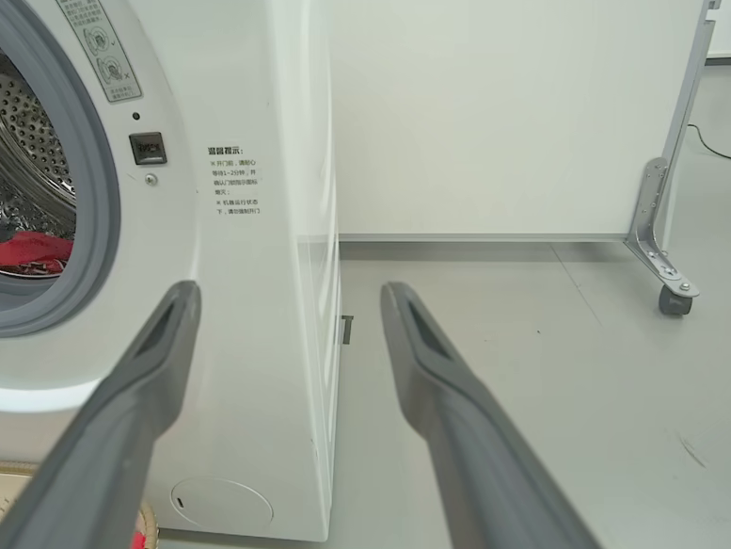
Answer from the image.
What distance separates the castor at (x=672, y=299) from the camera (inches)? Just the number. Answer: 33.7
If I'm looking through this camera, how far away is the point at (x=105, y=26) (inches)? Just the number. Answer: 9.2
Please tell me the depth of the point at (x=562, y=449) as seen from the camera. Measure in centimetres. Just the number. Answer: 62.1
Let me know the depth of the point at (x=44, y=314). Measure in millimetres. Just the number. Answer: 330
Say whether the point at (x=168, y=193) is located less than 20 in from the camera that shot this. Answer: yes
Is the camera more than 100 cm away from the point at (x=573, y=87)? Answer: no
